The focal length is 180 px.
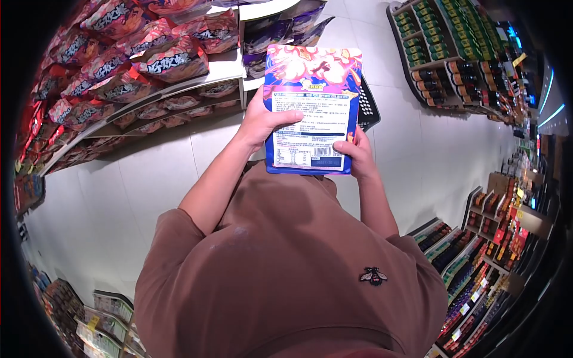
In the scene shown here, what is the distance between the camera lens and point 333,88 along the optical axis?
277 millimetres

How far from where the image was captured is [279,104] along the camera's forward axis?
307 mm

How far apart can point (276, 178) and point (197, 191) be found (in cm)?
15.8

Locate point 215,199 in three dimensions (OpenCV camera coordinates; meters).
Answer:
(-0.150, 0.029, 0.330)

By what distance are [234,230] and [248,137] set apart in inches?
6.11

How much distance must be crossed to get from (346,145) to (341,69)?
5.57 inches

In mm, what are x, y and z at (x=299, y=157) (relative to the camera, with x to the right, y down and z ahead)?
(11, -51, 358)

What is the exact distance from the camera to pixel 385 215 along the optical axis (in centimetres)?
39.1

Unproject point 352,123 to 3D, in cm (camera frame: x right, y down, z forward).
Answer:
(11.1, -11.3, 32.0)

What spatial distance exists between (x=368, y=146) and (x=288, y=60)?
0.787 ft

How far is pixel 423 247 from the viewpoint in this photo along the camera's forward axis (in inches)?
85.51

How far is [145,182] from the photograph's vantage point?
3.783 feet

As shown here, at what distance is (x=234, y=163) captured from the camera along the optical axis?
316mm

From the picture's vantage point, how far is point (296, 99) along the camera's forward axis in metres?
0.30

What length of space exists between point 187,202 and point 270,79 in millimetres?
281

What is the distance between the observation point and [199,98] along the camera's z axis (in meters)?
0.68

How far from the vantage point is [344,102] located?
0.967ft
